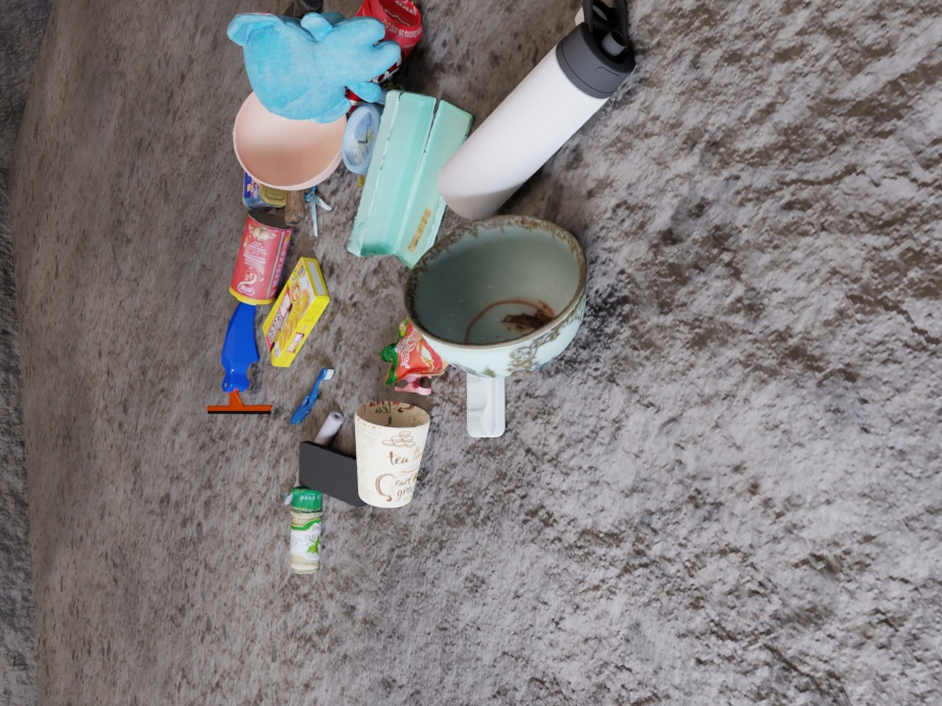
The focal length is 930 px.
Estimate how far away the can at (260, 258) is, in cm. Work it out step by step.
Edge pixels: (272, 213), (251, 305)
Actual size across the line of sight: about 13.6 cm
Size in pixels = sqrt((272 - 251)^2 + (305 - 213)^2) = 94 px
Distance from the camera = focal length * actual size / size in pixels = 930 * 13.6 / 94 = 134.6 cm
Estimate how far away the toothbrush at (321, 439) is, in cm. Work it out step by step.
Edge pixels: (339, 412), (286, 504)
Actual size across the line of sight: about 14.1 cm
Size in pixels = sqrt((339 - 286)^2 + (504 - 412)^2) = 106 px
Distance from the camera = focal length * actual size / size in pixels = 930 * 14.1 / 106 = 123.7 cm
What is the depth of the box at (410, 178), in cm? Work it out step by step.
Edge pixels: (428, 96), (384, 255)
Actual size across the line of sight: about 18.1 cm
Size in pixels = sqrt((428 - 384)^2 + (255 - 96)^2) = 165 px
Distance from the camera = focal length * actual size / size in pixels = 930 * 18.1 / 165 = 102.0 cm
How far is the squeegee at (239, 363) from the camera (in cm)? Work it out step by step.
Edge pixels: (241, 302), (240, 413)
Actual size across the line of sight: about 16.9 cm
Size in pixels = sqrt((241 - 240)^2 + (413 - 302)^2) = 111 px
Distance from the camera = focal length * actual size / size in pixels = 930 * 16.9 / 111 = 141.6 cm
